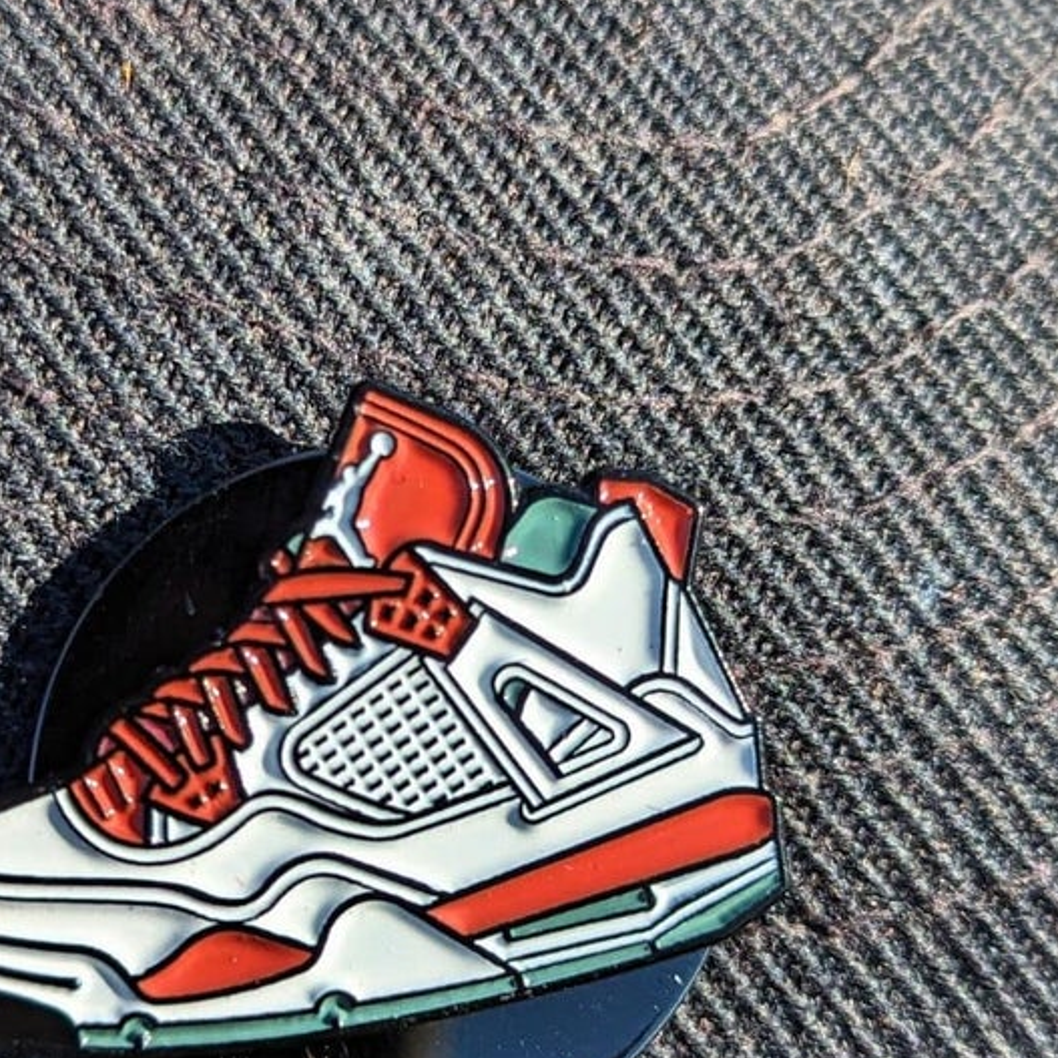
Give the depth of the enamel sneaker pin relative to the camera.
169 millimetres
